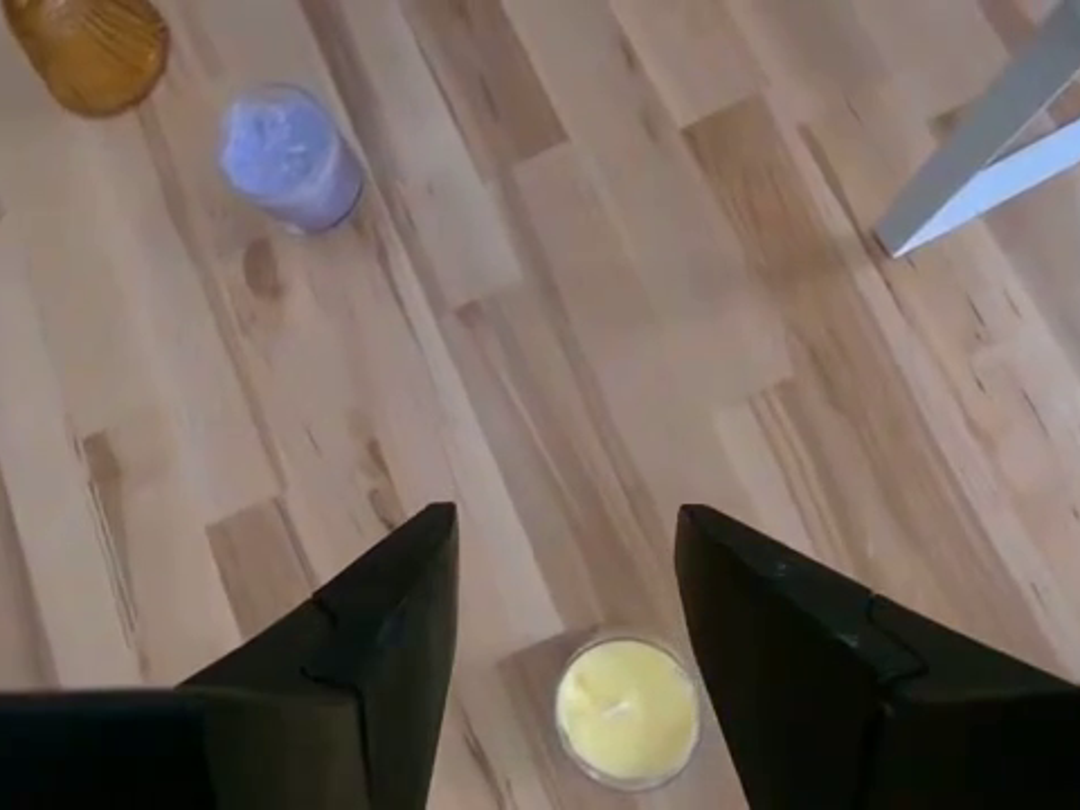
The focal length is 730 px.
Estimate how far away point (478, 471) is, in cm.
31.1
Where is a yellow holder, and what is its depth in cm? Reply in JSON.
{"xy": [626, 714], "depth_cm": 25.6}
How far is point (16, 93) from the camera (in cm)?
37.9
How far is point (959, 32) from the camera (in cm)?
30.8
